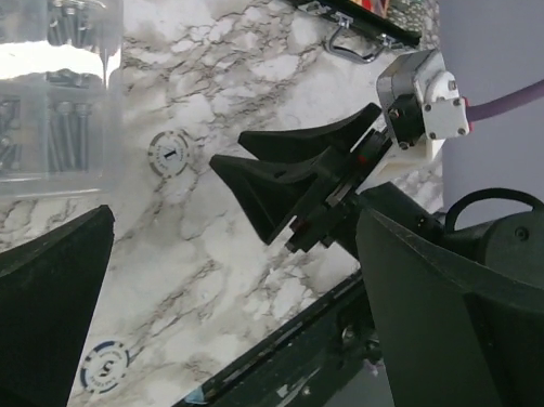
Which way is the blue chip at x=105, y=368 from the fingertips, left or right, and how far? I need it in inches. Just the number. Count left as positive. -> +4.3
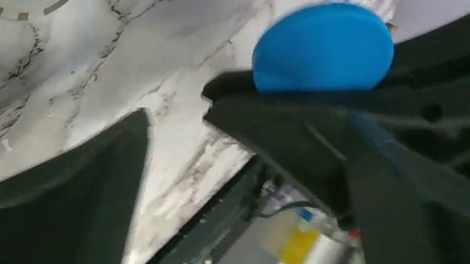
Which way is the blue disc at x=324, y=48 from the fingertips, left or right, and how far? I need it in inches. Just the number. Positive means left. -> -1.0
